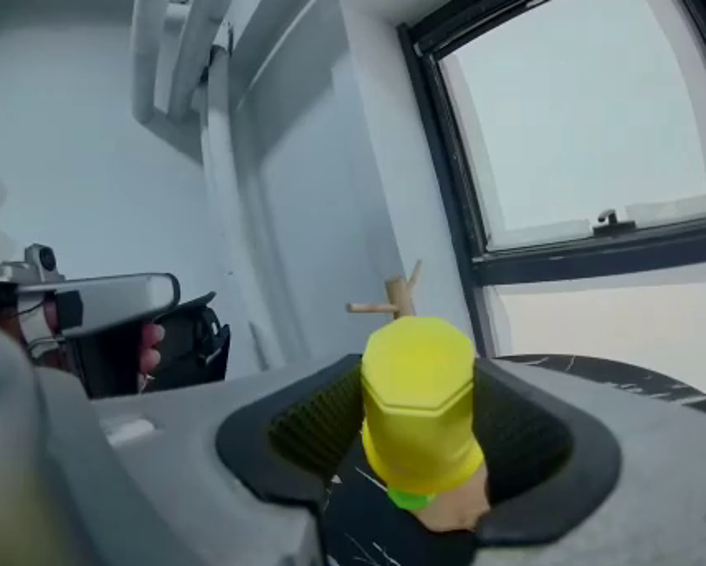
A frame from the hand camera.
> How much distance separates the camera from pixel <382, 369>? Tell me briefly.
Pixel <382, 369> has a depth from the camera of 104 mm.
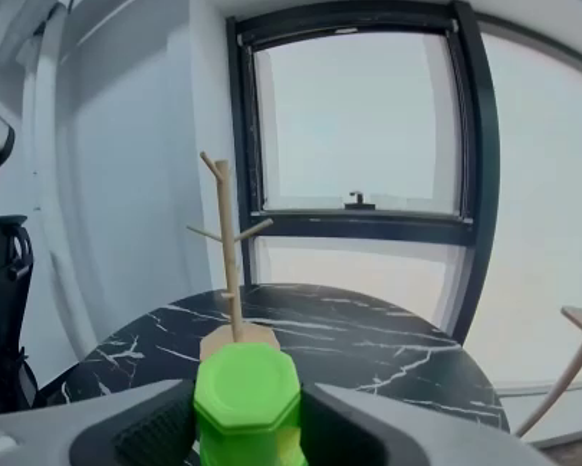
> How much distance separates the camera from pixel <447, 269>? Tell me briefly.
Pixel <447, 269> has a depth from the camera of 824 mm.
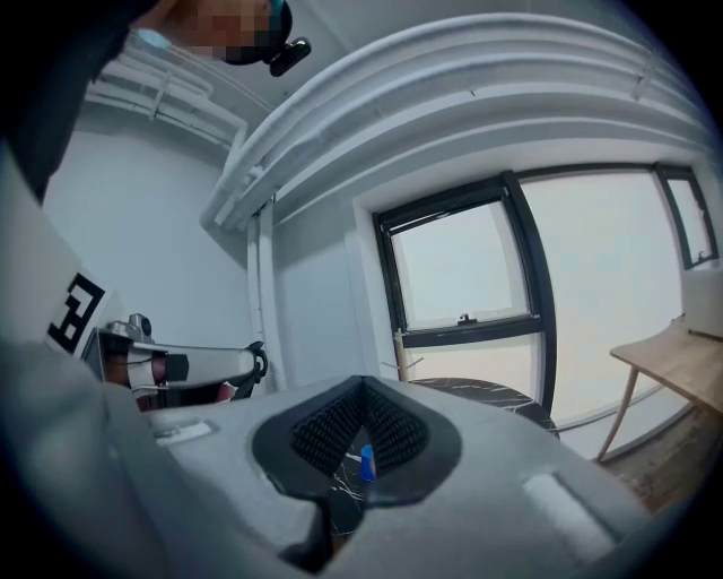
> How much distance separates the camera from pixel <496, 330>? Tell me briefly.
Pixel <496, 330> has a depth from the camera of 822 mm.
